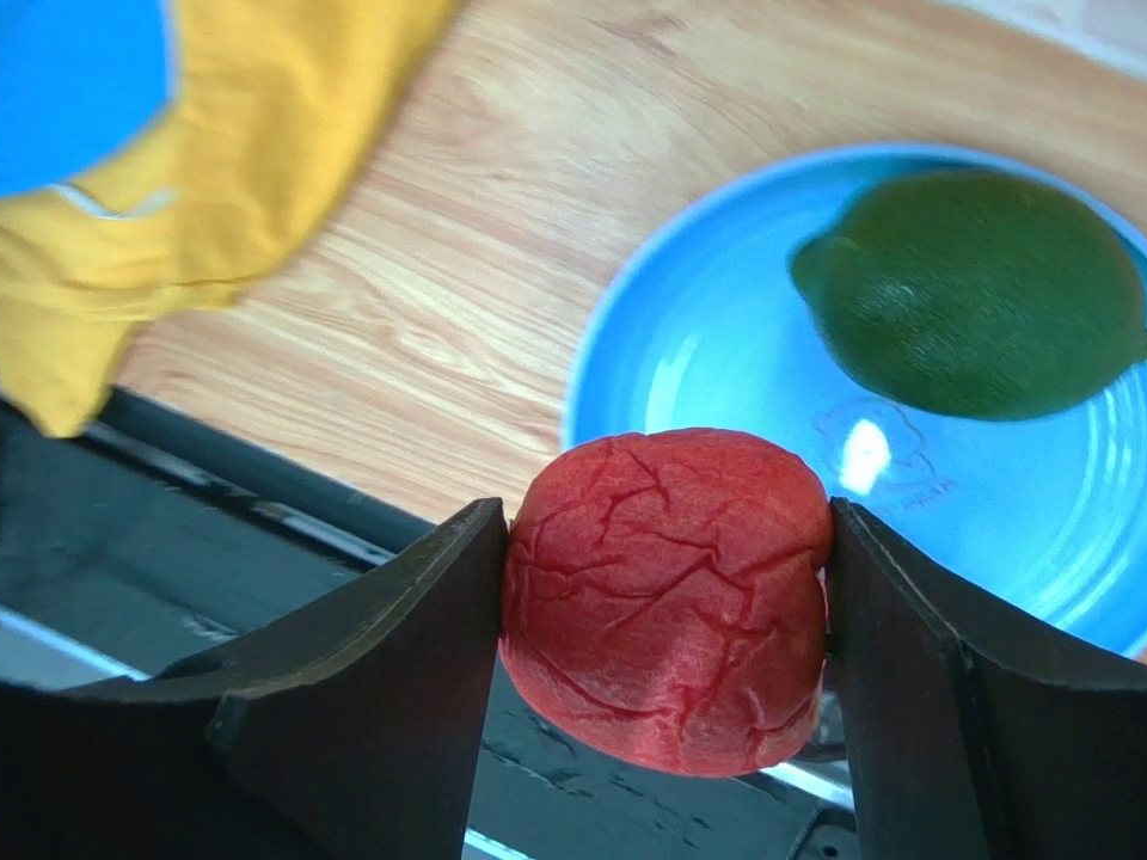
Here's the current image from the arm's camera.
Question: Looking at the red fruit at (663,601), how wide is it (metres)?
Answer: The red fruit at (663,601): about 0.055 m.

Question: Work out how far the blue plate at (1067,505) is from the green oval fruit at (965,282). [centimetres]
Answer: roughly 11.3 cm

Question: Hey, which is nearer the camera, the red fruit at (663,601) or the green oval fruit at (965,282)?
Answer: The red fruit is nearer the lens.

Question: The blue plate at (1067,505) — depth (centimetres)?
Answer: Estimated at 25.0 cm.

